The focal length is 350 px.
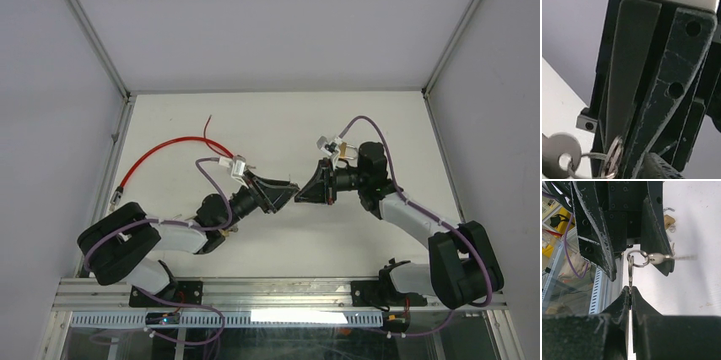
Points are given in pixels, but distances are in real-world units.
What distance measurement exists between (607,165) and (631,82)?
4.6 centimetres

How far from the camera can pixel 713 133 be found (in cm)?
72.1

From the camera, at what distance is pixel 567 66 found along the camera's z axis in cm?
72.9

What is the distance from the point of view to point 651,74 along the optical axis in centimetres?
18.7

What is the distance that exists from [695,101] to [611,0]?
0.076 meters

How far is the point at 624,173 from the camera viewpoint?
0.162 m

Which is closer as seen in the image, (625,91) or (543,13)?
(625,91)

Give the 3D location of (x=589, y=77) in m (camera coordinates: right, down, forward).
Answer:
(-0.090, -0.023, 0.727)

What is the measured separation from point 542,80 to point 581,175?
0.204 meters

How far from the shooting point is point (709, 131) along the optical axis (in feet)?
2.367

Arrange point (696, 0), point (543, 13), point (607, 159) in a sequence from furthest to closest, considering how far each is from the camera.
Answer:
point (543, 13), point (696, 0), point (607, 159)

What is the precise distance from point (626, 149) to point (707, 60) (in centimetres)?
8.0

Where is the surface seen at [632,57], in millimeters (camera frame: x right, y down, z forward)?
(0, -16, 186)

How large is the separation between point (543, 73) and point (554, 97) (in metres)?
0.059

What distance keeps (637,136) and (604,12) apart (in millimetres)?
555

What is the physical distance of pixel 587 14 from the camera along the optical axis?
0.702 meters

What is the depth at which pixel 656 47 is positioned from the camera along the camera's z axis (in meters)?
0.190

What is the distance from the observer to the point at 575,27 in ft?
2.333

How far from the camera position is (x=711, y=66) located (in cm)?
21.6

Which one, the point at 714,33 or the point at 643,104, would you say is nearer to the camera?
the point at 643,104

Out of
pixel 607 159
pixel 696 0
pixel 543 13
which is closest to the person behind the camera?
pixel 607 159

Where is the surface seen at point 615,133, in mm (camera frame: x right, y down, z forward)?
(-8, 22, 173)

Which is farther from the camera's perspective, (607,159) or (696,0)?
(696,0)
